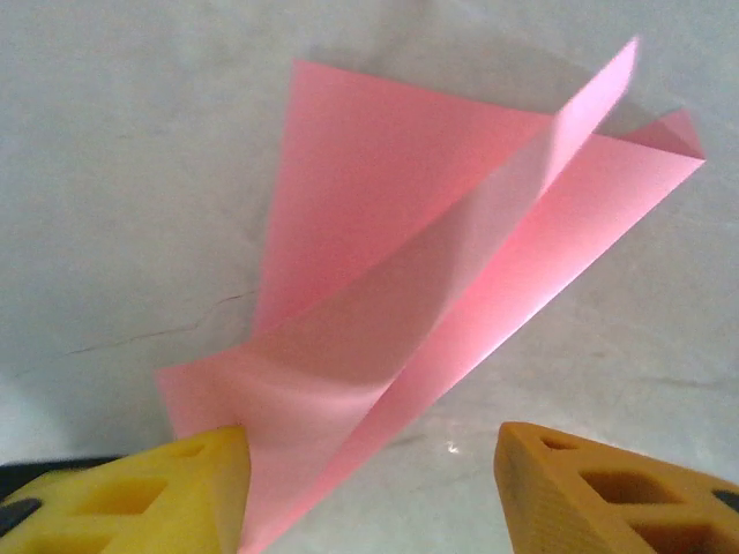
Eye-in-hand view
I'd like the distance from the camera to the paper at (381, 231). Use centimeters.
about 11.1 centimeters
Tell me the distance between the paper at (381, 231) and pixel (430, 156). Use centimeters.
about 2.1 centimeters
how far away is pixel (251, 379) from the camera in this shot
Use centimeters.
about 13.1 centimeters
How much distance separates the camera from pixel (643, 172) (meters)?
about 0.087 meters
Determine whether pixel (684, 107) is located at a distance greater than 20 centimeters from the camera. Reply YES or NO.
NO
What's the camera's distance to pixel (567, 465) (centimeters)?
about 7.0 centimeters
